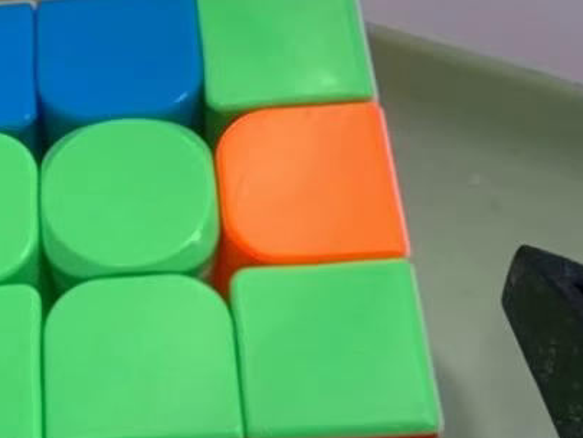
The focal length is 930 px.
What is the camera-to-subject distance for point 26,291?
0.090 m

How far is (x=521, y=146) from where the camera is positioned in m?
0.175

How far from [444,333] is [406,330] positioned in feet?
0.214

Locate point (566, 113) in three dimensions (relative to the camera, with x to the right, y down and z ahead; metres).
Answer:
(0.044, -0.017, 0.171)

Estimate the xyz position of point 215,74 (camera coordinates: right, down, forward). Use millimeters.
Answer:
(-9, -16, 105)

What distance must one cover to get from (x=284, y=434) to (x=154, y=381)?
0.013 metres

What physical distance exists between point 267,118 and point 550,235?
3.14 inches

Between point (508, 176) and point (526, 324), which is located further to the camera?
point (508, 176)

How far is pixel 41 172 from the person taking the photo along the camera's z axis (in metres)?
0.097

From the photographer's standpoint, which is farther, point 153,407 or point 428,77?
point 428,77

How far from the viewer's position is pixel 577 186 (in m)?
0.173

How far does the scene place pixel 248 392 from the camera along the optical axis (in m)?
0.088

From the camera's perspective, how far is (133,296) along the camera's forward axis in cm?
9.1

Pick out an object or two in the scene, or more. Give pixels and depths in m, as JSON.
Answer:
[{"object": "multicoloured puzzle cube", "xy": [123, 211], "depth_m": 0.095}]

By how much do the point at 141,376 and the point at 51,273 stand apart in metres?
0.018

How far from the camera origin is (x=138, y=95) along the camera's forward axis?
103 millimetres

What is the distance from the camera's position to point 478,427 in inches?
5.85

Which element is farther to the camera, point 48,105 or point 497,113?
point 497,113
